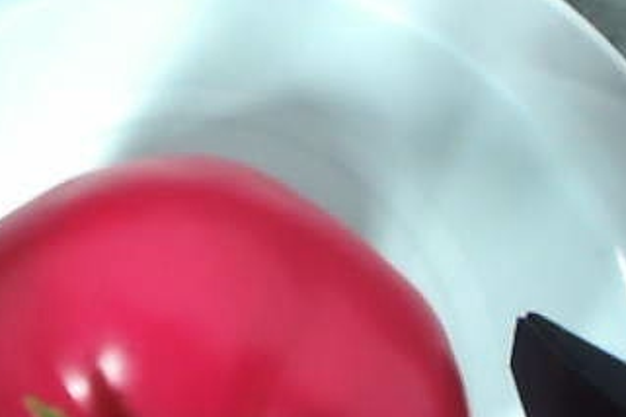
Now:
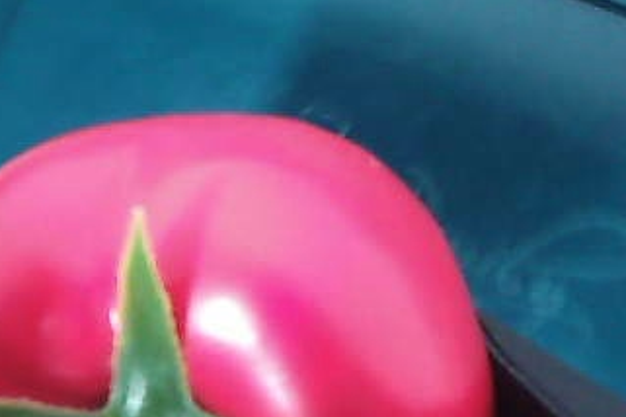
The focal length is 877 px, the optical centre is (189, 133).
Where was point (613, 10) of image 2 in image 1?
out of view
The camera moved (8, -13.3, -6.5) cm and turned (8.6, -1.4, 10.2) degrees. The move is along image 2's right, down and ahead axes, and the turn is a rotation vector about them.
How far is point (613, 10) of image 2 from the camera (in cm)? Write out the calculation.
In image 1: out of view, so can't triangulate
Depth: about 20.7 cm
